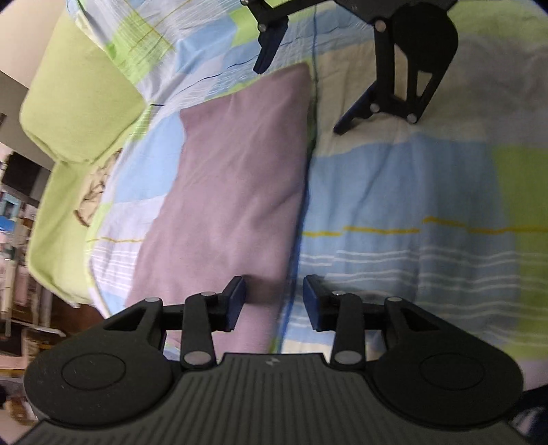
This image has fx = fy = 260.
Operator: If you measured from the camera, would the spot at pixel (235, 28) or the spot at pixel (221, 335) be closer?
Robot: The spot at pixel (221, 335).
Operator: Taking the spot at pixel (316, 283) as the reference, how far behind it is the lime-green sofa near (58, 212) in depth (centimetres)?
Robot: 72.8 centimeters.
Operator: Which is further into the scene, the spot at pixel (201, 340) or the spot at pixel (204, 301)?
Robot: The spot at pixel (204, 301).
Operator: Estimate, in the real 3D scene, the distance from the lime-green sofa near (58, 212) to the spot at pixel (204, 301). [centimetres]
Robot: 122.7 centimeters.
